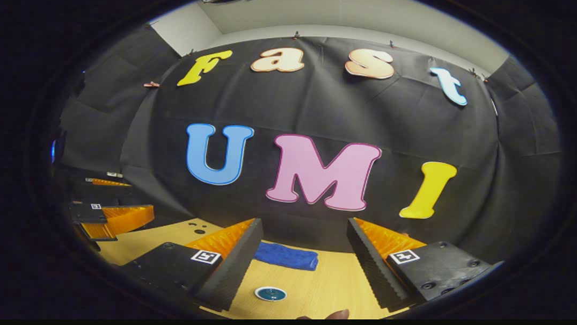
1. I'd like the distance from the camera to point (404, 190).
48.6 cm
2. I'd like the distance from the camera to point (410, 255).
5.3 cm
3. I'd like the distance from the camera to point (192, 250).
6.9 cm
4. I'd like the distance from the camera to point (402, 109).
45.6 cm
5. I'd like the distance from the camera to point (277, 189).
58.4 cm
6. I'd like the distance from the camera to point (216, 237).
10.3 cm
